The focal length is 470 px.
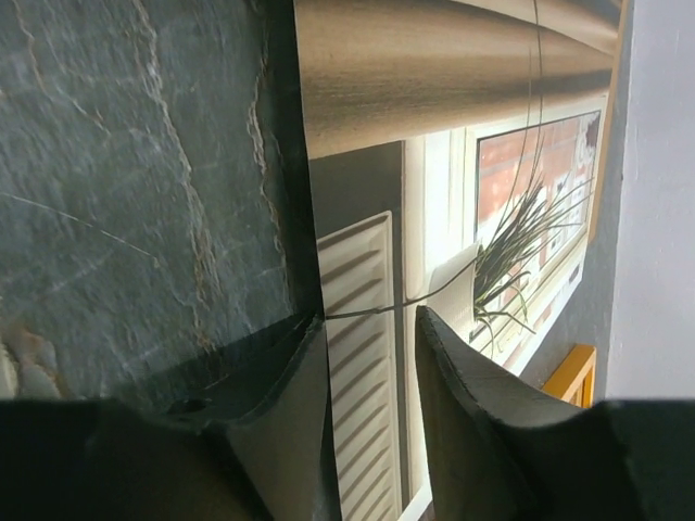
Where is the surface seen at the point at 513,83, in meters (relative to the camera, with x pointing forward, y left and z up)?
(0.223, -0.081, 0.086)

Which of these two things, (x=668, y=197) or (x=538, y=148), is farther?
(x=668, y=197)

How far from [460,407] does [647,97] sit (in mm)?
694

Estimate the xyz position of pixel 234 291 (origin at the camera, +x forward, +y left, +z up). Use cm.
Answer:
(12.6, 3.0, -0.8)

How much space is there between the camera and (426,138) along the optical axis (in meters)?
0.171

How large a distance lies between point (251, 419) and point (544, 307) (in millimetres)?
322

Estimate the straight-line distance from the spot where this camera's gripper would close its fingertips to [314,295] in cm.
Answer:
1.9

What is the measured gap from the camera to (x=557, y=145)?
29.9cm

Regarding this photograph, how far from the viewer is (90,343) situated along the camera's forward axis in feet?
0.326

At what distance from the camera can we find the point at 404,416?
0.616 feet

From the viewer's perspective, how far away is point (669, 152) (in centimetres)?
59.7

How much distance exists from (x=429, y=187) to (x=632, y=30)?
1.979ft

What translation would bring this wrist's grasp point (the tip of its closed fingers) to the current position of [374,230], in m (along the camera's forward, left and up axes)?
(0.006, -0.001, 0.028)

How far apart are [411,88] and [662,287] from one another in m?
0.640

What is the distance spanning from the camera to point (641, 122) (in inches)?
23.95

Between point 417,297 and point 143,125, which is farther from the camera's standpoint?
point 417,297

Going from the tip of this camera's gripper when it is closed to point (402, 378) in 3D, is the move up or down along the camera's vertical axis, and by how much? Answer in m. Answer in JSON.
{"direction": "down", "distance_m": 0.028}

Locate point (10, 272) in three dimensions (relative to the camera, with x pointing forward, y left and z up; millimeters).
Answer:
(87, 60, -2)

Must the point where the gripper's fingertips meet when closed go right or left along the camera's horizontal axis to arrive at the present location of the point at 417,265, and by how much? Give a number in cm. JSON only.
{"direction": "right", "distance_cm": 1.9}

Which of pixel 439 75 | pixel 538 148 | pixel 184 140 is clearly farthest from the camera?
pixel 538 148

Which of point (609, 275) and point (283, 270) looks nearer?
point (283, 270)

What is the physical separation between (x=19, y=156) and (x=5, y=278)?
22 millimetres

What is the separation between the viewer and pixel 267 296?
13.6 centimetres

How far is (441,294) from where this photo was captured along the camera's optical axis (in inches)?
7.85

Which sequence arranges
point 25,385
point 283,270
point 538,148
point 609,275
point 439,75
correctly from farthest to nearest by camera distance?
point 609,275 > point 538,148 > point 439,75 > point 283,270 > point 25,385

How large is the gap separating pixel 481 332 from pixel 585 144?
0.209m

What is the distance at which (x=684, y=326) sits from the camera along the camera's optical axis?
623 mm
